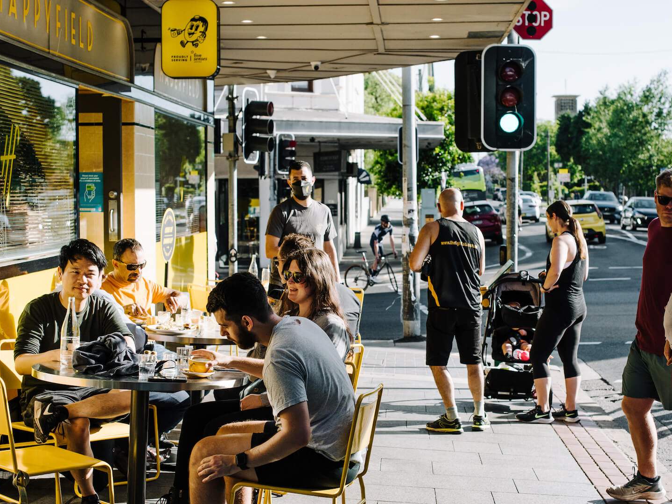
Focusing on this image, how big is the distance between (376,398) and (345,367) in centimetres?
27

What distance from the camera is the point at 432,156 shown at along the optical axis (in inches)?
1493

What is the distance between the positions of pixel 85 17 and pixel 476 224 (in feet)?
88.1

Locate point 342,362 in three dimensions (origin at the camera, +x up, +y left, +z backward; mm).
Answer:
(-504, -29, -3993)

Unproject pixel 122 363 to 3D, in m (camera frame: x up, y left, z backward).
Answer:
(-0.58, 1.10, -4.53)

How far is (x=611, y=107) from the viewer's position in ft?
229

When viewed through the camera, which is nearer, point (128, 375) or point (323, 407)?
point (323, 407)

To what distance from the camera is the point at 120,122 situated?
8.63m

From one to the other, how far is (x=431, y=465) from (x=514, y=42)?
6.04 metres

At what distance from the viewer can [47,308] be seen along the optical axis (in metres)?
5.25

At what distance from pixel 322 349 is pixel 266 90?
25.2m

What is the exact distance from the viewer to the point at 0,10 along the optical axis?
572cm

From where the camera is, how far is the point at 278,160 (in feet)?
50.6

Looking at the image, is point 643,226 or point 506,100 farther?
point 643,226

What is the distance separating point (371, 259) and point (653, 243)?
2387 centimetres

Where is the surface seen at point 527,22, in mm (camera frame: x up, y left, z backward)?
(3342, -2784, -12658)

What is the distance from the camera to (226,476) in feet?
12.8

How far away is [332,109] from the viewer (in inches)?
1159

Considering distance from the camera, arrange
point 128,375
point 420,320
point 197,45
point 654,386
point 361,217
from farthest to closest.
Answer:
point 361,217
point 420,320
point 197,45
point 654,386
point 128,375

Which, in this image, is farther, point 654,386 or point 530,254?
point 530,254

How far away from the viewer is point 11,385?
6.10m

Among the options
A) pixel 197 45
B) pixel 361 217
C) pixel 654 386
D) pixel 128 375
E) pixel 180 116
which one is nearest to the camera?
pixel 128 375

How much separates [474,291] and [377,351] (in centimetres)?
437
